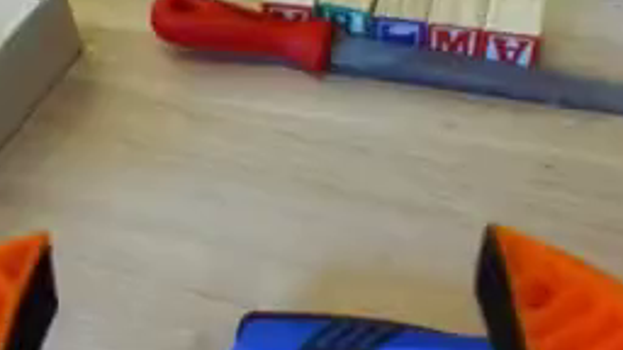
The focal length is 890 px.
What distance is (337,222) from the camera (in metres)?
0.445

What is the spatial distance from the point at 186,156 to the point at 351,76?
0.105 metres

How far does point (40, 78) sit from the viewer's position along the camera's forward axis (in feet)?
1.624

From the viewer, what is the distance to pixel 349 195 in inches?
17.89

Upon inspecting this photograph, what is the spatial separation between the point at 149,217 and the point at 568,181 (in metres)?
0.211

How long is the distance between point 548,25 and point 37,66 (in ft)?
0.955

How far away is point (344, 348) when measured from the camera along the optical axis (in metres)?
0.359

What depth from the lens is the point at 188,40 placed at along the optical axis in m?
0.503

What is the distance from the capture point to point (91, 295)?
16.61 inches

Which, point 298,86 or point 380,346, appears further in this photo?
point 298,86

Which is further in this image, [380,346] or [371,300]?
[371,300]

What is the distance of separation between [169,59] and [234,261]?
149 mm

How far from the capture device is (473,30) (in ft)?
1.595

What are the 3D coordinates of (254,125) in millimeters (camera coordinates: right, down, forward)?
(-32, -27, 486)

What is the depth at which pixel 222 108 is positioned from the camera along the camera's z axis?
19.46 inches

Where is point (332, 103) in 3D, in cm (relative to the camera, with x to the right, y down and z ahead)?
(1.1, -3.9, 49.4)

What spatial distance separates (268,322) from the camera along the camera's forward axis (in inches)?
14.66

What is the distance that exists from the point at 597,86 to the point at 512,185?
0.260 ft

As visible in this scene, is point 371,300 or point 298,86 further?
point 298,86

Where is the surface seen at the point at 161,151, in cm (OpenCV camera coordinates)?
(-8.1, -1.2, 47.7)

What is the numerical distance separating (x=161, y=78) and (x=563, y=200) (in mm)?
229

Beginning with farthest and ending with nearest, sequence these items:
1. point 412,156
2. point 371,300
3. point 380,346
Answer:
point 412,156
point 371,300
point 380,346

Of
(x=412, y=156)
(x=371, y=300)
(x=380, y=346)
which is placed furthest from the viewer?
(x=412, y=156)
